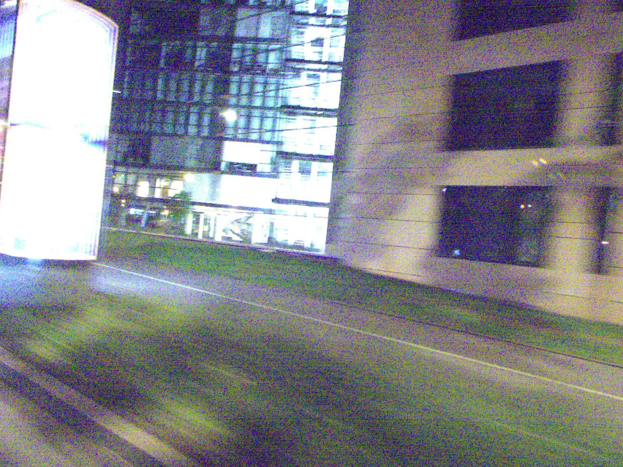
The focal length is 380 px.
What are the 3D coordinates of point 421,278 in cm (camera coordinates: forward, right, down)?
(1254, 360, 141)

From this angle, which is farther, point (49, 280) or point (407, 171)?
point (407, 171)

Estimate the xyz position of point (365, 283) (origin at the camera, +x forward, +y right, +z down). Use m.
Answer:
(9.33, 1.32, 1.18)

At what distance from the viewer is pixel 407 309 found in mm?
7976

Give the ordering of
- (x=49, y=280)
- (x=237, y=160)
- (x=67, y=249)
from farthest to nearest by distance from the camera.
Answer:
(x=237, y=160) > (x=67, y=249) > (x=49, y=280)

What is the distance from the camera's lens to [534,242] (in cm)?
1130

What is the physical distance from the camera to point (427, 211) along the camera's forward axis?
496 inches

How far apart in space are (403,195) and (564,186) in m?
4.52

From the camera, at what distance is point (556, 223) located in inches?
422

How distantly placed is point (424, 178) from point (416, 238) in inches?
76.5

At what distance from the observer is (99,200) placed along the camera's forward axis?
20.0 feet

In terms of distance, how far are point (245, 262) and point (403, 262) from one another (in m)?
5.32

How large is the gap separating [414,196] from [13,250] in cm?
1078

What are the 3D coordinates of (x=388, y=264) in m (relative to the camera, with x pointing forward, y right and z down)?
(13.18, 2.62, 1.03)

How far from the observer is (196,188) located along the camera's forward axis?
136ft

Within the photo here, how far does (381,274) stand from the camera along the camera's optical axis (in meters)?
12.9

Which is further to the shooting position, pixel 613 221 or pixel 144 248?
pixel 144 248

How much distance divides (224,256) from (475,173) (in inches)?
319

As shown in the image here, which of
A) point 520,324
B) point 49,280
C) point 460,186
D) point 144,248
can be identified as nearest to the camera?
point 49,280

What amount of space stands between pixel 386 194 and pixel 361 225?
140cm

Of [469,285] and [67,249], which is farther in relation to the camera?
[469,285]

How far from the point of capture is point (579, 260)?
34.1 ft

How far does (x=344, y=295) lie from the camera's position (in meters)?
8.64
